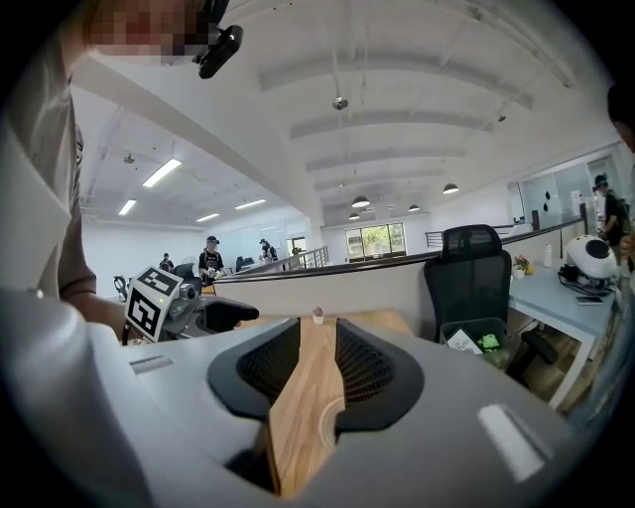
extra depth of point (x=429, y=208) over point (x=307, y=128) - 9.8 ft
extra depth of point (x=269, y=317) over point (x=417, y=289) - 0.5 ft
extra depth of point (x=211, y=190) over point (x=231, y=152) - 12.0 ft
point (x=269, y=317) to point (x=231, y=152) dist - 5.0 ft
depth of point (x=341, y=210) - 21.6 ft
